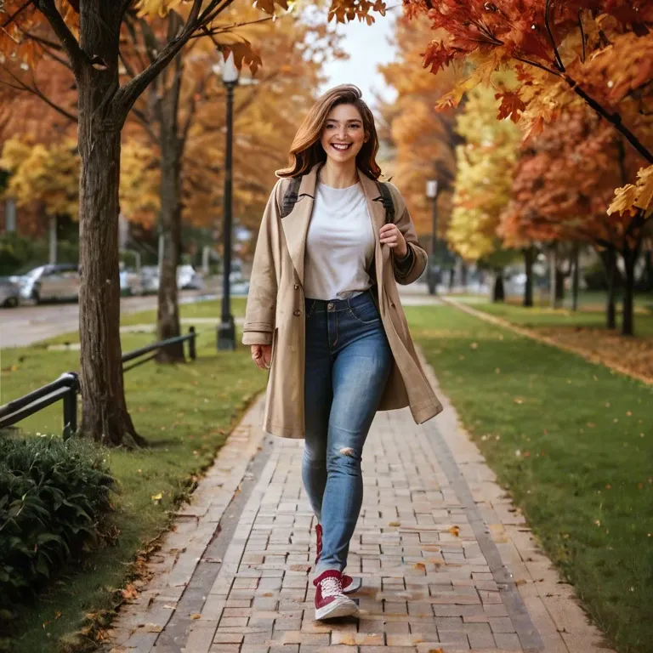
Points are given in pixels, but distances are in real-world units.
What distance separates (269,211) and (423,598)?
1.80 m

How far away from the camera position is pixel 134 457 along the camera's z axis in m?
7.11

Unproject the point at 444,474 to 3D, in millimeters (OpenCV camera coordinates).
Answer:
(831, 1046, 7230)

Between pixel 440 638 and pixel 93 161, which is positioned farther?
pixel 93 161

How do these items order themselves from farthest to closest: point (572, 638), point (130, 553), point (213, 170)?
point (213, 170), point (130, 553), point (572, 638)

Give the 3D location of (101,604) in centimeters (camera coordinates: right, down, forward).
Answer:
(-91, 113, 415)

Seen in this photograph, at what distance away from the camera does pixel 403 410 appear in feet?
35.0

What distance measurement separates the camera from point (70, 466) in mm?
4773

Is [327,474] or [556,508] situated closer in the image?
[327,474]

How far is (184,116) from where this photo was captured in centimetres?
2295

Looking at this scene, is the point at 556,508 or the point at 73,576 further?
the point at 556,508

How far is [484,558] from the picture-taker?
5094 mm

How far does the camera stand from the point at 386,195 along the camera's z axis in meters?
4.33

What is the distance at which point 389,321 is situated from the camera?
4219 millimetres

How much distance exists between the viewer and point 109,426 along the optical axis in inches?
289

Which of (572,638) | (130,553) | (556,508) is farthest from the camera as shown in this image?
(556,508)

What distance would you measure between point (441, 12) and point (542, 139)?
52.4 feet

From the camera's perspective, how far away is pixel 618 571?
15.8ft

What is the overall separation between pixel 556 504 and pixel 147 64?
10856 millimetres

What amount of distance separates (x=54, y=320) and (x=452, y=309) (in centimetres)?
1479

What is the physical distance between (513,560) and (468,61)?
2.70 m

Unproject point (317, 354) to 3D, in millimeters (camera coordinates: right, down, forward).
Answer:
(-37, 116, 4305)

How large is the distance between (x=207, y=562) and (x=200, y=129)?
19134 mm
